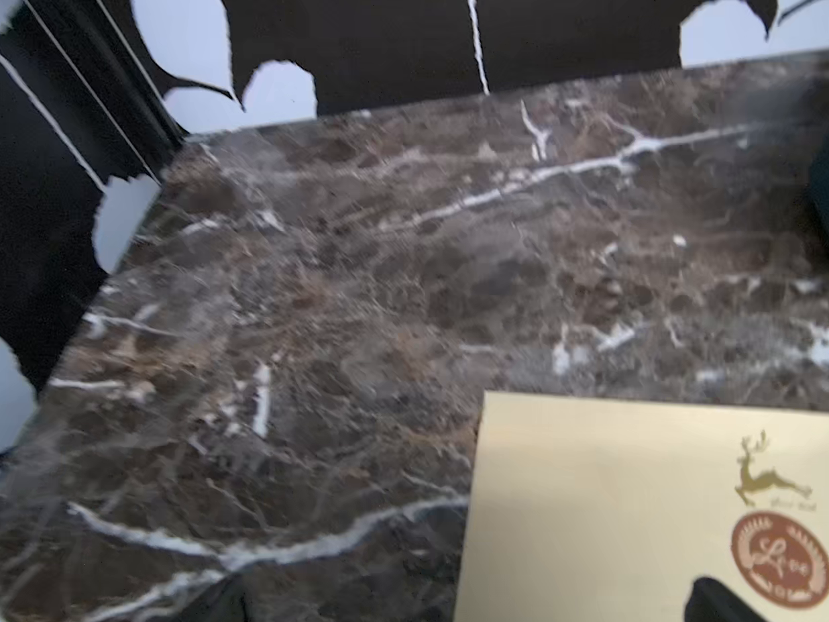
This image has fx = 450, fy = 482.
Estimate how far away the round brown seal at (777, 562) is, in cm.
16.3
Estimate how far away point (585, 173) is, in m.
0.289
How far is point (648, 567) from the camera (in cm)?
16.2
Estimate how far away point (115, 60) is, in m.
0.363
